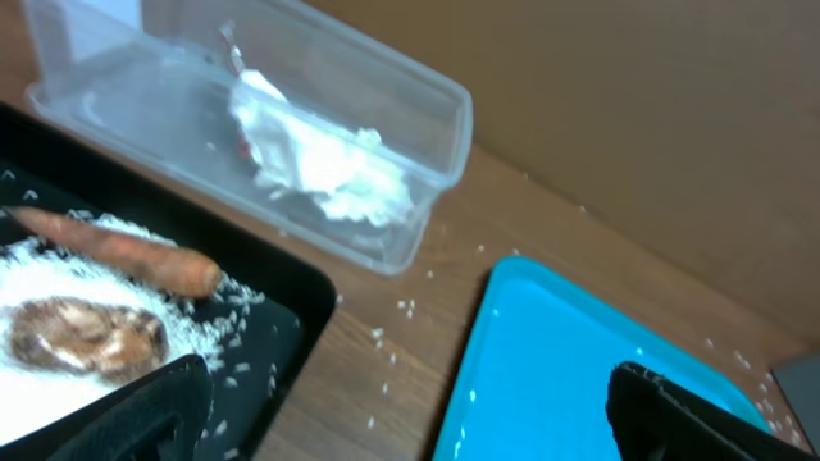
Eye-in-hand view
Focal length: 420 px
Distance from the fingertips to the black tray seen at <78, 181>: 28.5 cm.
